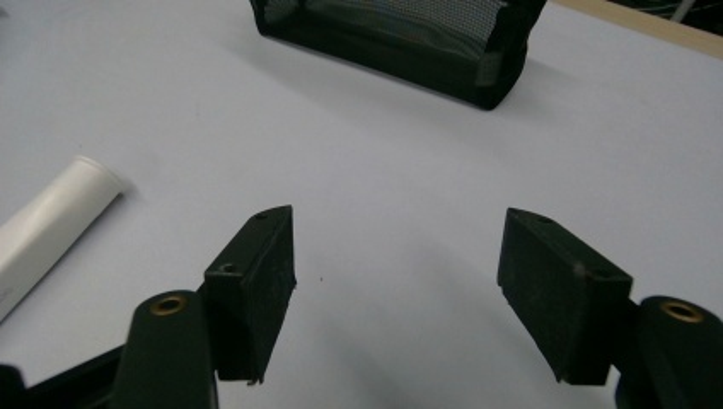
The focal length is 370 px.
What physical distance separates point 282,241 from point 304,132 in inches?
5.95

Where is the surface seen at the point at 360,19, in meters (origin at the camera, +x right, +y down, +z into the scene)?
(0.000, -0.131, 0.261)

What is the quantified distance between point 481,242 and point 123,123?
22.8cm

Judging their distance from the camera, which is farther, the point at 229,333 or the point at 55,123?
the point at 55,123

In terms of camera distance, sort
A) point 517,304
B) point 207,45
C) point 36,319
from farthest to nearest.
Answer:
point 207,45
point 36,319
point 517,304

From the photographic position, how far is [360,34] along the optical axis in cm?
26.5

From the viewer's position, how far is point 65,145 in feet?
0.730

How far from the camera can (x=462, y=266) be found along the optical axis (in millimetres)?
174

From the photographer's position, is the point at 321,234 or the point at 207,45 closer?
the point at 321,234

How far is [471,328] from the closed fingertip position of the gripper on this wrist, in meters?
0.074

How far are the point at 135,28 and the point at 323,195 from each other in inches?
9.70

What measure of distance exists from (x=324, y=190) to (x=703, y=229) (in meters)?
0.194

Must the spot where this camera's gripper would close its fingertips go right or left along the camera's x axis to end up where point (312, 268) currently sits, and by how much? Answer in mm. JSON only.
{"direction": "left", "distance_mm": 31}

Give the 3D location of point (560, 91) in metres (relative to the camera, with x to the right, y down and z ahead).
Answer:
(0.137, -0.078, 0.254)

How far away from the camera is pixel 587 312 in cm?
6.8

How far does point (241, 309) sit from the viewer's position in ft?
0.226

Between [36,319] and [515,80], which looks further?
[515,80]

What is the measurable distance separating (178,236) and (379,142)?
12.2cm

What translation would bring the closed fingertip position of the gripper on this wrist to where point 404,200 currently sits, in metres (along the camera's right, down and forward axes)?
(0.015, -0.009, 0.085)

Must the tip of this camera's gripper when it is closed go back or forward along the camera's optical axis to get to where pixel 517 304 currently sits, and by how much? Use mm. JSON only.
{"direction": "back", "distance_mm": 22}

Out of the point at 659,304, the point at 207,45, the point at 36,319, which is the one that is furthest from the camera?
the point at 207,45

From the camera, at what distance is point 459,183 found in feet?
0.670

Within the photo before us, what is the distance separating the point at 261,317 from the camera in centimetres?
7.5

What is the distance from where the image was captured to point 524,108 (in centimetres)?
24.3

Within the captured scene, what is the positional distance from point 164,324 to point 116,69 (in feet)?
0.932

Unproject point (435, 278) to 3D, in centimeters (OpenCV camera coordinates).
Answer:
(3.4, 3.4, 17.0)

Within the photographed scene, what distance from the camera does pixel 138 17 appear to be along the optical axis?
0.319m
